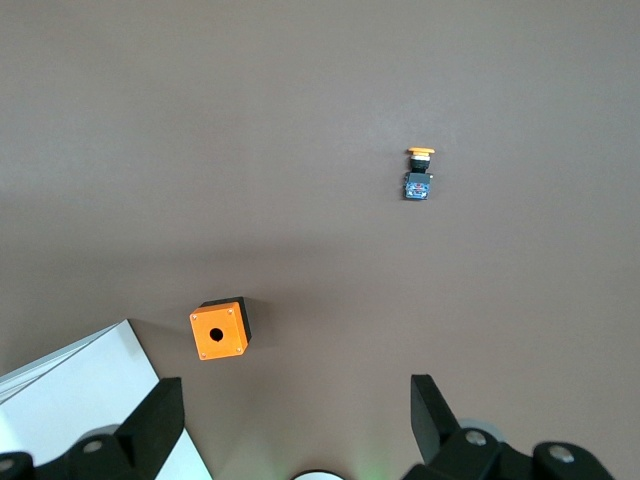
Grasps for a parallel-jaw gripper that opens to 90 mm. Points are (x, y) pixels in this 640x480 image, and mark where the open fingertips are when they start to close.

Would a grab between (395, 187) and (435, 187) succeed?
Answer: Yes

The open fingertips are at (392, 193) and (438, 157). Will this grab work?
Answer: Yes

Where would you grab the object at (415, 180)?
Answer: [[400, 171], [434, 176]]

